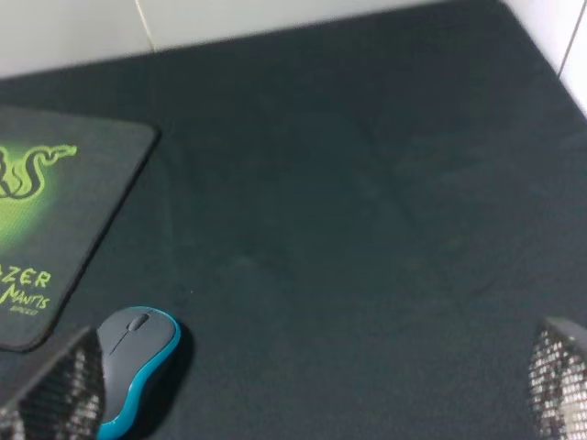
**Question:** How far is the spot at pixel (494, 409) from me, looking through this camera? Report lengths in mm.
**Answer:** Approximately 365 mm

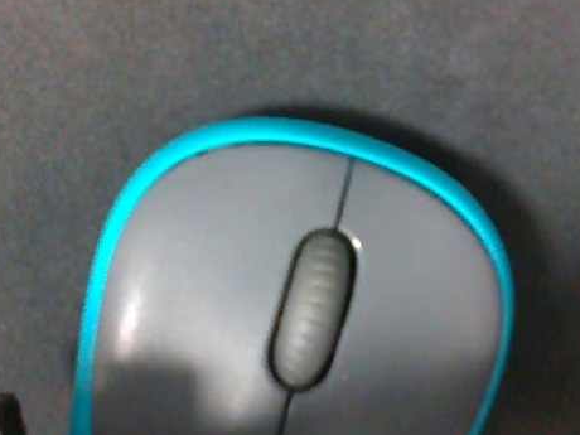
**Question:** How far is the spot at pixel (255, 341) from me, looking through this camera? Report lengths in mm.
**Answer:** Approximately 95 mm

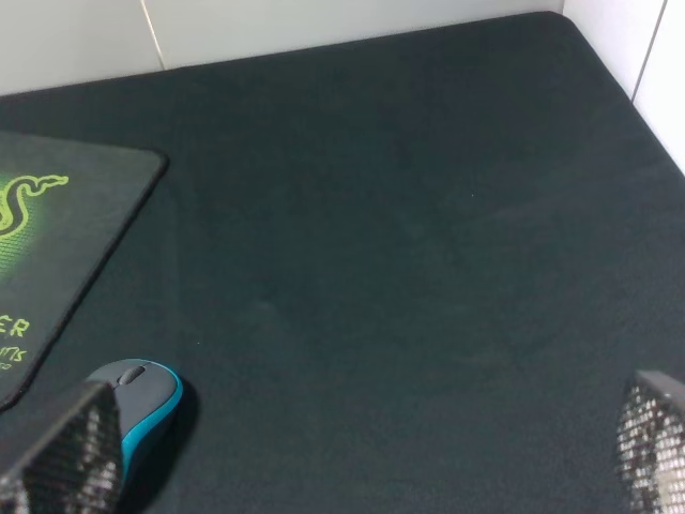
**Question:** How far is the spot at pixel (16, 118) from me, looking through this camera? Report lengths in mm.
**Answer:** Approximately 611 mm

